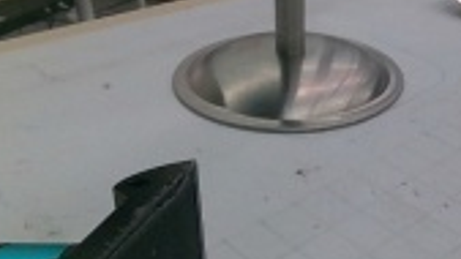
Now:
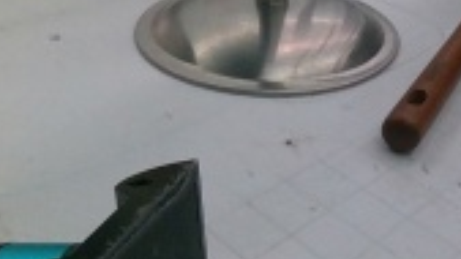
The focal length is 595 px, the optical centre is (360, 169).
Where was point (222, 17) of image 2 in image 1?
[247, 65]
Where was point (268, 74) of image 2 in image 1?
[287, 114]
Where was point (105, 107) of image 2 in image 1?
[146, 144]
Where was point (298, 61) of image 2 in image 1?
[314, 102]
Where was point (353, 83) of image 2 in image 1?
[359, 120]
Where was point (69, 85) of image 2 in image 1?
[118, 126]
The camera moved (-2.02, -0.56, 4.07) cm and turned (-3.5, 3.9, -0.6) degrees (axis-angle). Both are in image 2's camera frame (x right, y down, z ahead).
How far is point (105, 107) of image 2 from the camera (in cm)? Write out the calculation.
In image 1: (146, 144)
Lens distortion: small
Without the rotation = (146, 144) rotated by (3.5, -3.9, 0.6) degrees = (98, 104)
Shift in x = 98 - 105 = -7 px, too small to triangulate
Depth ≈ 26.8 cm
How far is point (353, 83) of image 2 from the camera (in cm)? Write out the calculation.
In image 1: (359, 120)
Lens distortion: small
Without the rotation = (359, 120) rotated by (3.5, -3.9, 0.6) degrees = (319, 83)
Shift in x = 319 - 353 = -34 px
Pixels from centre = 319 - 360 = -41 px
Depth = (focal length · move right - pixels from centre · move ahead) / shift = (595 · (-2.02) - (-41) · 4.07) / (-34) = (-1201.9 - (-166.87)) / (-34) = -1035.03 / (-34) = 30.4 cm
